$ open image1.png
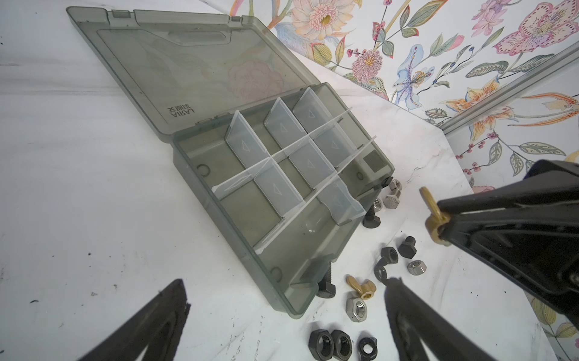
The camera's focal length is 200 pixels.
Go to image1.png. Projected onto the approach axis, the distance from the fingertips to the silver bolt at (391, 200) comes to 25.3 centimetres.
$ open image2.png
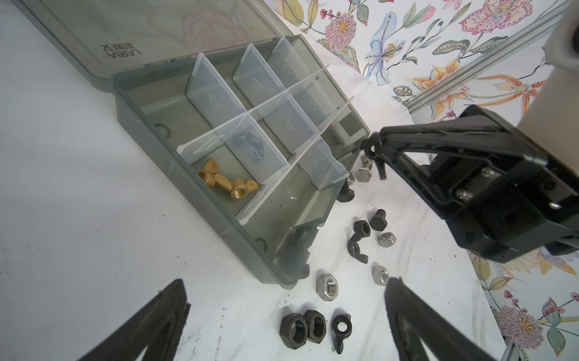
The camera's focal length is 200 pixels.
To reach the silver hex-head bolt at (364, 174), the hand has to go right.
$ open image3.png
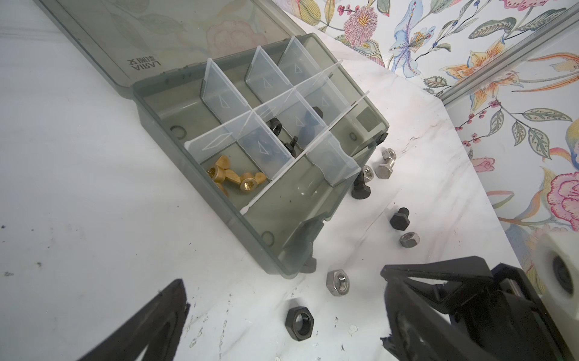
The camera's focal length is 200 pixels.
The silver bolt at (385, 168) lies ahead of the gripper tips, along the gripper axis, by 24.9 centimetres.
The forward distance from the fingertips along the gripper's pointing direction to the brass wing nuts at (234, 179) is 12.3 centimetres.
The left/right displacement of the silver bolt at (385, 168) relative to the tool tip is 17.1 centimetres right.
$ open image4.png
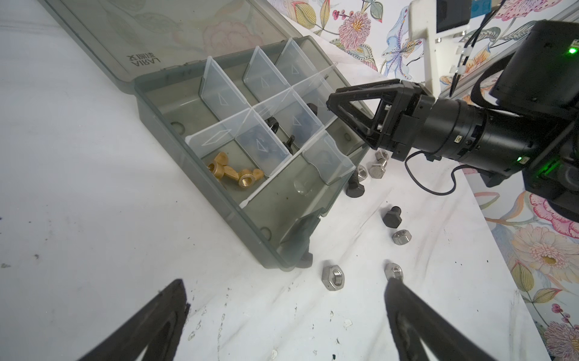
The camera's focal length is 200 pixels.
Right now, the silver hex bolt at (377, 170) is 31.2 centimetres from the gripper tips.
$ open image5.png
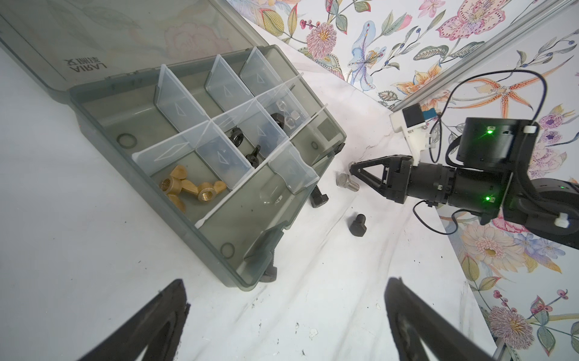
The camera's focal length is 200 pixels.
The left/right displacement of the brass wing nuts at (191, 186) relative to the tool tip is 9.4 centimetres left.
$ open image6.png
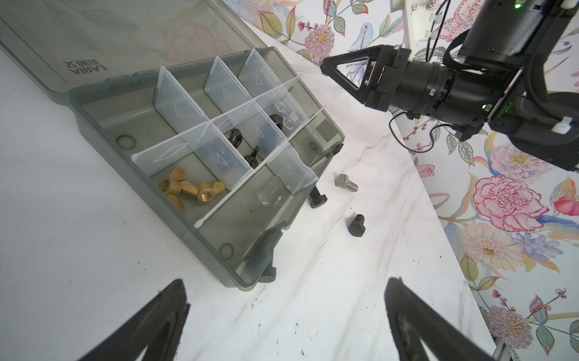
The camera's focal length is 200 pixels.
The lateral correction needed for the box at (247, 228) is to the left.
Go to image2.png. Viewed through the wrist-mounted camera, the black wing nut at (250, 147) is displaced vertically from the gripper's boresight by 1.8 centimetres up.
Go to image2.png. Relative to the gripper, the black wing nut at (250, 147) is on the left.
